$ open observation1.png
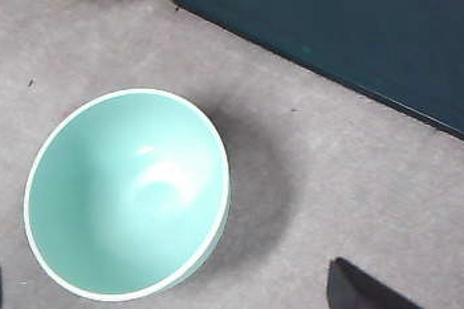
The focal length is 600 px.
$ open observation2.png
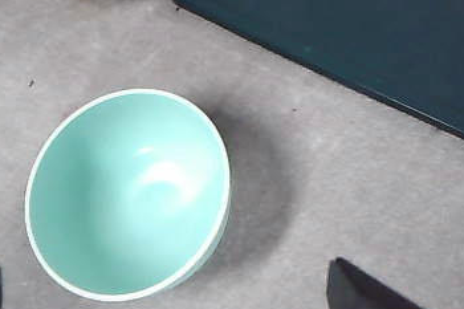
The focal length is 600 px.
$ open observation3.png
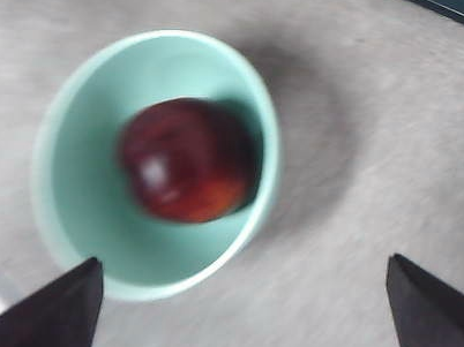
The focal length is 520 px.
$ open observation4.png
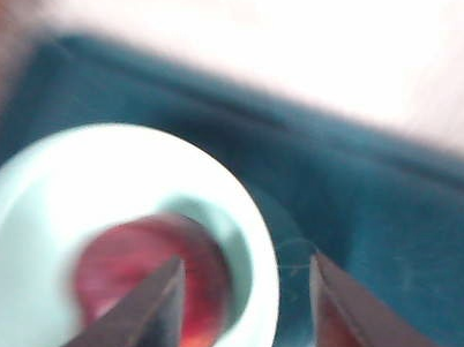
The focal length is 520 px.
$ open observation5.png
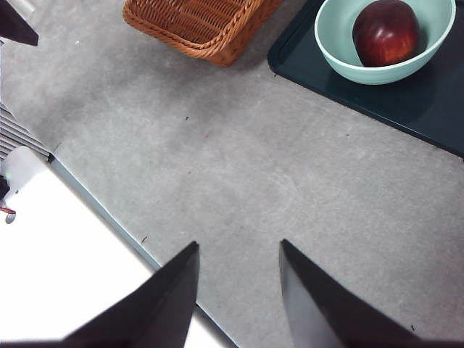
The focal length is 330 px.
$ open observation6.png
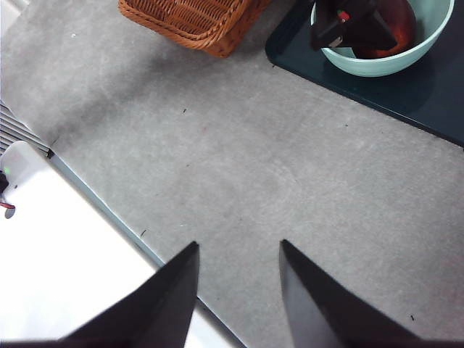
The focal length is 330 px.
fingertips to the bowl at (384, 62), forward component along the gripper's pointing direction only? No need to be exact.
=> 8 in
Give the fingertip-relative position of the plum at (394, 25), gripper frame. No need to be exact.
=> 5 in to the right, 3 in up, 8 in forward
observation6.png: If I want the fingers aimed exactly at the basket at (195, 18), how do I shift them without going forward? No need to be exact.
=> 2 in to the left, 4 in up
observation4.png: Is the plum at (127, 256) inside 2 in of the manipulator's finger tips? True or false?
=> false
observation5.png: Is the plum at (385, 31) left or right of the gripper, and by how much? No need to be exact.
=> 5 in to the right
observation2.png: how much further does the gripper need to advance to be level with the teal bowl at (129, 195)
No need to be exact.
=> 9 in
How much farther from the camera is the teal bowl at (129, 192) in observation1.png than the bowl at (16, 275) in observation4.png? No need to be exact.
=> 6 in
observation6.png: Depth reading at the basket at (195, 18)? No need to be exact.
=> 18 in
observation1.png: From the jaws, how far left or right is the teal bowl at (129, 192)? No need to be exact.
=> 1 in to the left
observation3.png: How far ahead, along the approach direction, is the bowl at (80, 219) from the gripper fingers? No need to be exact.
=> 5 in
